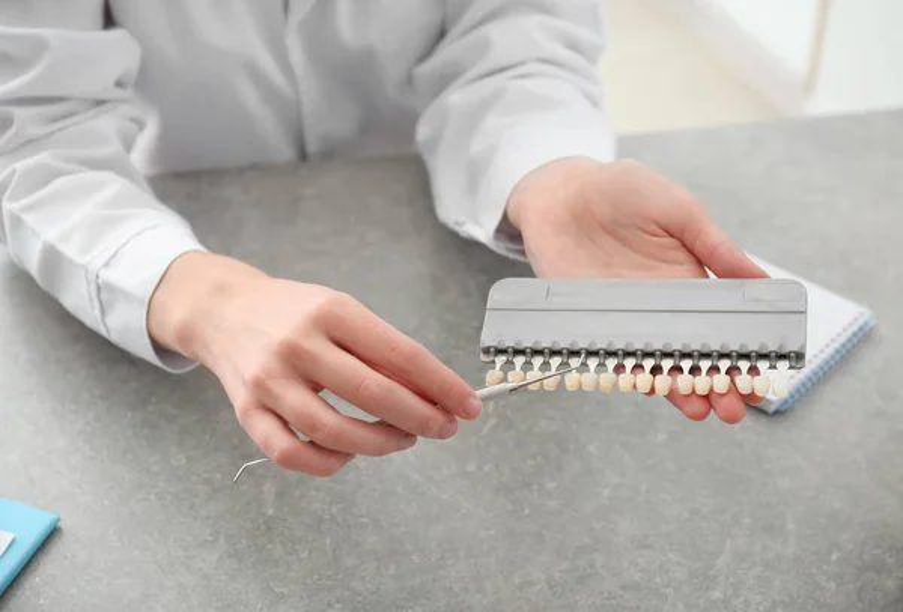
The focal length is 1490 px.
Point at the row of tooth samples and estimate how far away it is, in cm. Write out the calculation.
Position in the image: (640, 381)
Edge pixels: (489, 372), (787, 378)
Apparent size = sqrt((787 - 489)**2 + (378 - 372)**2) = 298 px
Physical size ~ 16.0 cm
Depth = focal length * physical size / apparent size = 1490 * 16.0 / 298 = 80.0 cm
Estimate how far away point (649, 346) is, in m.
0.802
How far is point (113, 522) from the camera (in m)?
0.873
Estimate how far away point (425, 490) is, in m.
0.885
